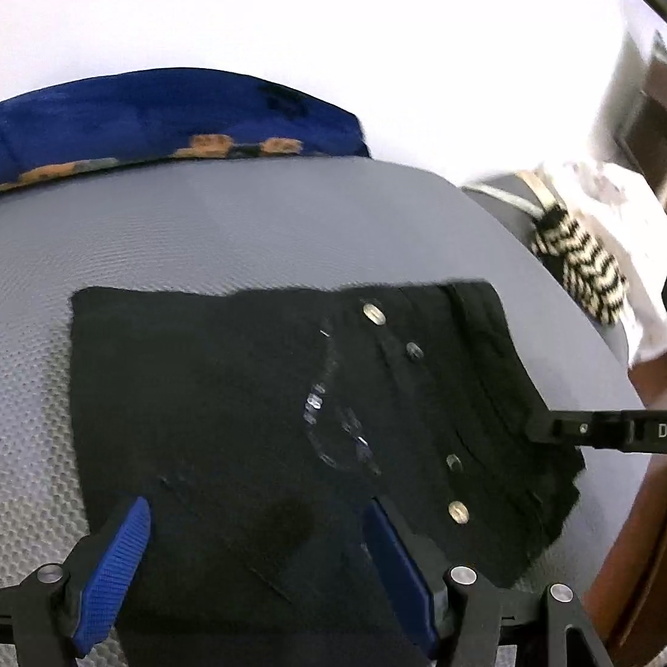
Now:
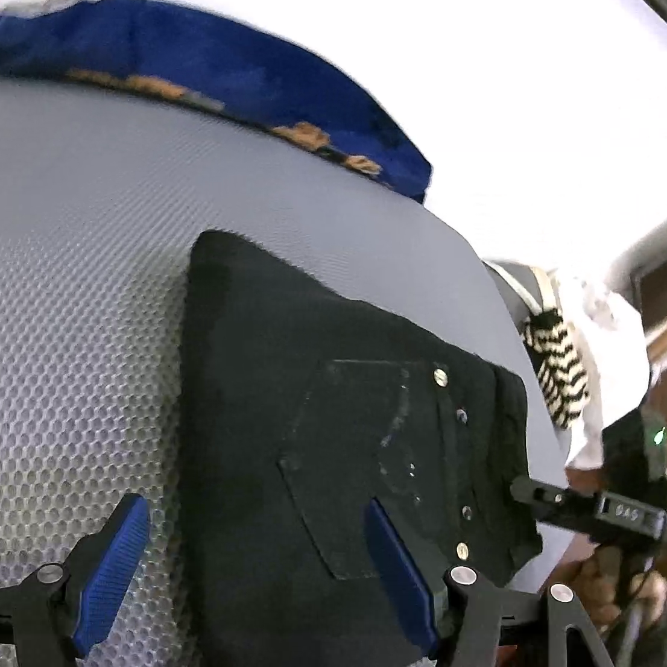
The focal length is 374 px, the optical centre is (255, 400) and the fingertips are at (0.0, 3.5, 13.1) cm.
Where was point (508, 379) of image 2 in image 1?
[467, 292]
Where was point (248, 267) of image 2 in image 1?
[113, 314]
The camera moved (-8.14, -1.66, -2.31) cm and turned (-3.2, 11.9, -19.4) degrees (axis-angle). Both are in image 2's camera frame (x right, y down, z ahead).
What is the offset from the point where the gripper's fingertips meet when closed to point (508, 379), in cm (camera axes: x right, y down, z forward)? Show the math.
In image 1: (467, 292)
Lens distortion: too large to triangulate
Depth by eye ≈ 23.7 cm
Right of the camera ≈ 19.3 cm
Down from the camera ≈ -1.7 cm
From the fingertips = (right, down, depth) - fingertips = (19.3, -1.7, 23.7) - (0.0, 3.5, 13.1) = (19.3, -5.2, 10.6) cm
If I closed now, would that point be between the fingertips? no
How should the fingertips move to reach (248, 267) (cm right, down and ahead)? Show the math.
In image 1: (113, 314)
Lens distortion: small
Without the rotation = (113, 314) rotated by (3.2, -11.9, 19.4) degrees = (60, 220)
Disparity in x = 60 - 248 = -188 px
Pixels from centre = 60 - 255 = -195 px
Depth = (focal length * move right - pixels from centre * move ahead) / disparity = (374 * (-8.14) - (-195) * (-2.31)) / (-188) = (-3044.36 - 450.45) / (-188) = -3494.81 / (-188) = 18.6 cm
Right of the camera ≈ -0.4 cm
Down from the camera ≈ -6.9 cm
From the fingertips = (right, down, depth) - fingertips = (-0.4, -6.9, 18.6) - (0.0, 3.5, 13.1) = (-0.4, -10.4, 5.5) cm
If I closed now, would that point be between the fingertips? no
